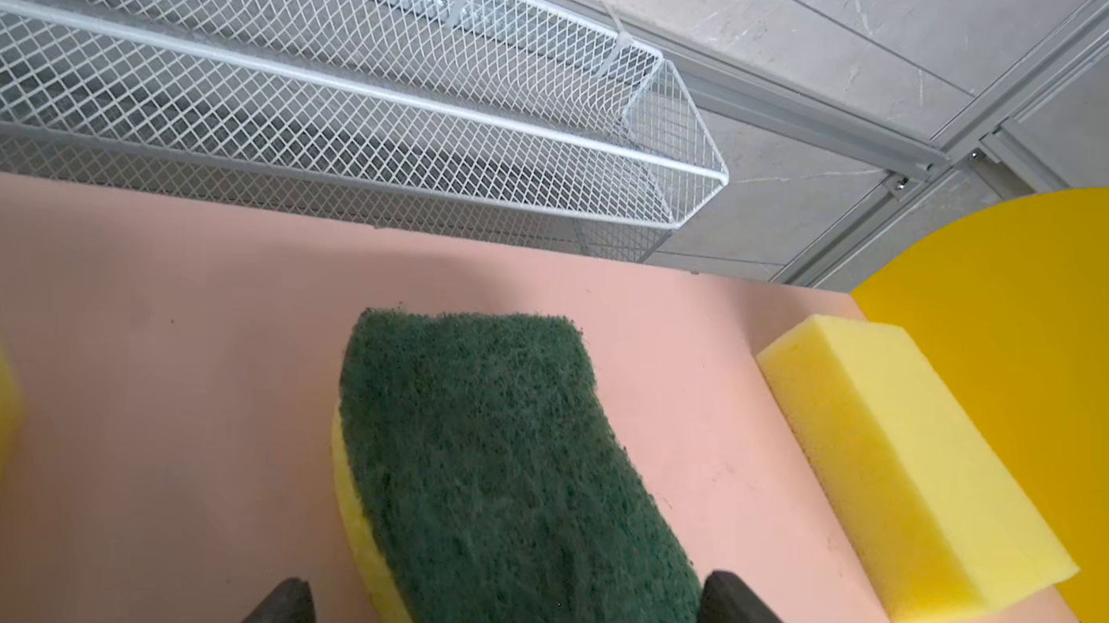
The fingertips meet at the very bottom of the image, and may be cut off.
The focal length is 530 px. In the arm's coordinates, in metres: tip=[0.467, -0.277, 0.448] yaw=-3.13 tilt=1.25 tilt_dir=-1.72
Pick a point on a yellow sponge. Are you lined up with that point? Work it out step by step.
Yellow sponge: pixel (954, 543)
Where the gripper would land if lowered straight down: (493, 622)
Offset right in the image ≈ 0.151 m
Offset up in the image ≈ 0.033 m
Image right, in the arm's axes = (cos(yaw), sin(yaw)) = (cos(-3.13), sin(-3.13)) = (-1.000, -0.012)
Image up, in the arm's axes = (-sin(yaw), cos(yaw)) = (0.012, -1.000)
Move = offset right × image right + offset up × image up = 0.151 × (-1.000, -0.012) + 0.033 × (0.012, -1.000) = (-0.151, -0.035) m
New position = tip + move = (0.467, -0.277) + (-0.151, -0.035) = (0.316, -0.312) m
Length of the move = √((-0.151)² + (-0.035)²) = 0.155 m
Lined up (within 0.02 m)? 0.155 ≥ 0.02, so no
